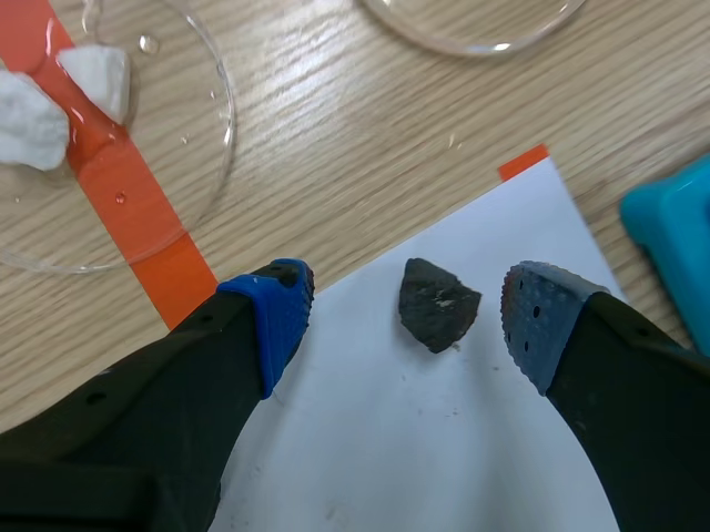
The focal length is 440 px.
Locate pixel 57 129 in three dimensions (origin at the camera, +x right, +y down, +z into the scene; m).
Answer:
(-0.084, -0.040, 0.120)

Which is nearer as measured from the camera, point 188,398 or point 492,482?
point 188,398

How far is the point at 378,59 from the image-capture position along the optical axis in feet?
0.467

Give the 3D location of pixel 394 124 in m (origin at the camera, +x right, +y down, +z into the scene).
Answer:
(0.012, -0.049, 0.143)

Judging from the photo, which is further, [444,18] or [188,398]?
[444,18]

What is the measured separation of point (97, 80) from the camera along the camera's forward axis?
0.400 ft

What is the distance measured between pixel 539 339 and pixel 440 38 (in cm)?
10.2

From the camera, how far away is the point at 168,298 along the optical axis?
5.28 inches

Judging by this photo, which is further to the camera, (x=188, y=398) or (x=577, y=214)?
(x=577, y=214)

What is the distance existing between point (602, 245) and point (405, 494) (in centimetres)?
10.8

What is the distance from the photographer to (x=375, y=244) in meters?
0.142

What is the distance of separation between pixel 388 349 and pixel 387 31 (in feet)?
0.343

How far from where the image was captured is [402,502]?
142 millimetres

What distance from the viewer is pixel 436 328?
131mm

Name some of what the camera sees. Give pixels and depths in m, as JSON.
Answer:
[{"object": "petri dish", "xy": [201, 166], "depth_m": 0.135}, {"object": "small dark mineral", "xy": [438, 303], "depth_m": 0.128}, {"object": "white paper", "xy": [444, 467], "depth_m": 0.144}]

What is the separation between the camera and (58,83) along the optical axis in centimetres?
12.9

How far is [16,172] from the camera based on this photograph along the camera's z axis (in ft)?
0.421

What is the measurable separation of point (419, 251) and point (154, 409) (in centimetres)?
9.5
